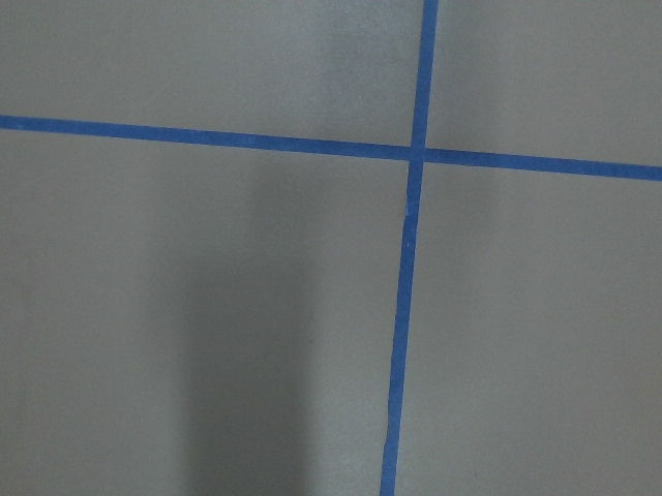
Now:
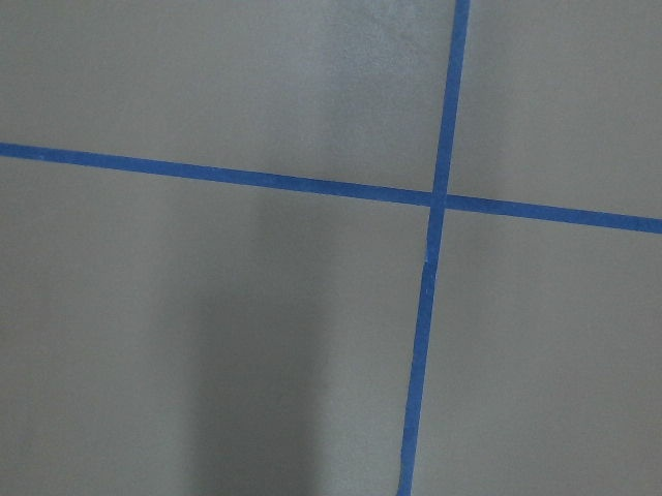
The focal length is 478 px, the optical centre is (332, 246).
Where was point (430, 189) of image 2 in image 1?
[409, 143]
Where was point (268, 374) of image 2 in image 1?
[256, 332]
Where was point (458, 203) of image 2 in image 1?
[436, 156]
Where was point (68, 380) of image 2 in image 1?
[60, 346]
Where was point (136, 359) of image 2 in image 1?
[125, 322]
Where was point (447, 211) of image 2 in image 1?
[426, 164]
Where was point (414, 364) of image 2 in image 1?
[398, 316]
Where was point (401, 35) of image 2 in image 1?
out of view
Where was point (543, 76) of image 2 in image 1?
[517, 27]
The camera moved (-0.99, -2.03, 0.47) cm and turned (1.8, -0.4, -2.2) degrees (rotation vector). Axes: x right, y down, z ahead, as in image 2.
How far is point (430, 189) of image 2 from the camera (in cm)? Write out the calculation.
Match in image 1: (409, 143)
Lens distortion: small
Corrected for the turn = (409, 143) rotated by (-1.8, 0.4, 2.2) degrees = (416, 162)
Parallax in y = 162 − 189 = -27 px
Pixels from centre = 162 − 246 = -84 px
Depth = (focal length × move down − pixels from centre × move ahead) / parallax = (478 × (-2.03) − (-84) × 0.47) / (-27) = (-970.34 − (-39.48)) / (-27) = -930.86 / (-27) = 34.5 cm
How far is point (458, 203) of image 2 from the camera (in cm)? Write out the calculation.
Match in image 1: (436, 156)
Lens distortion: small
Corrected for the turn = (436, 156) rotated by (-1.8, 0.4, 2.2) degrees = (442, 175)
Parallax in y = 175 − 203 = -28 px
Pixels from centre = 175 − 246 = -71 px
Depth = (focal length × move down − pixels from centre × move ahead) / parallax = (478 × (-2.03) − (-71) × 0.47) / (-28) = (-970.34 − (-33.37)) / (-28) = -936.97 / (-28) = 33.5 cm
